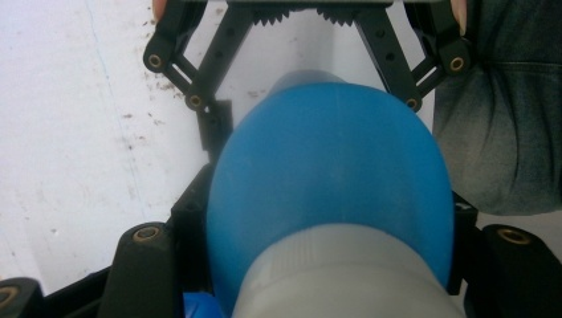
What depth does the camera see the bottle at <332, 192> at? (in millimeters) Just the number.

68

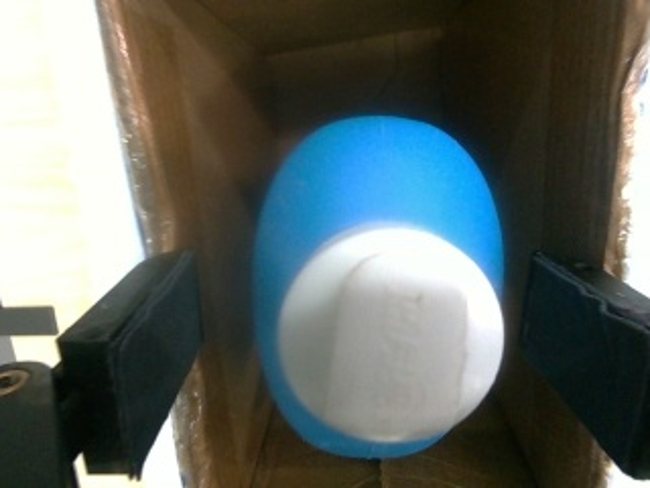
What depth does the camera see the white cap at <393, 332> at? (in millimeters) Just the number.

58

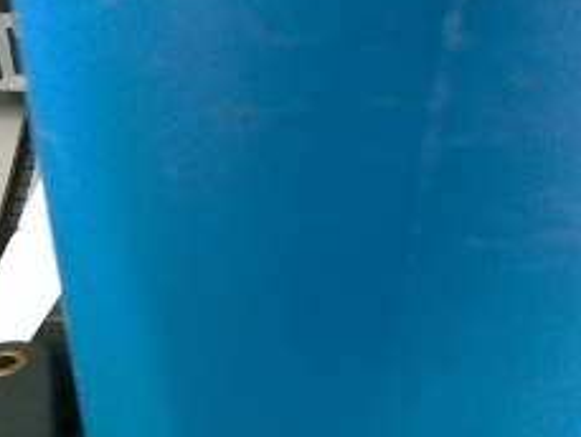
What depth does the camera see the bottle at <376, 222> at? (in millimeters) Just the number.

47

